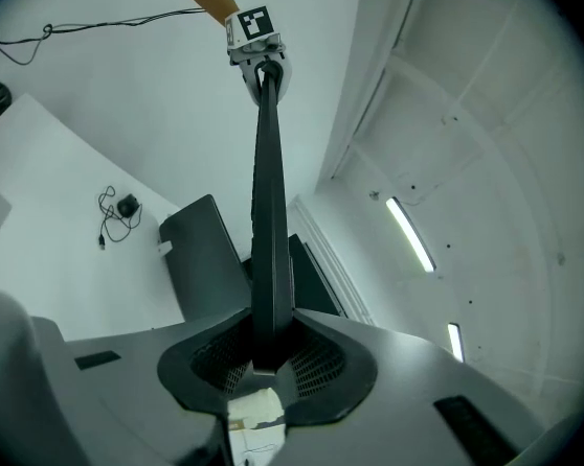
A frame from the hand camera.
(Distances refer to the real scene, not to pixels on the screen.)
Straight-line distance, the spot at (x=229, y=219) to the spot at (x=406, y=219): 271.0 cm.
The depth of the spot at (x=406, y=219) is 210.9 cm.
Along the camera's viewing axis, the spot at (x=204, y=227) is 47.6 cm out.
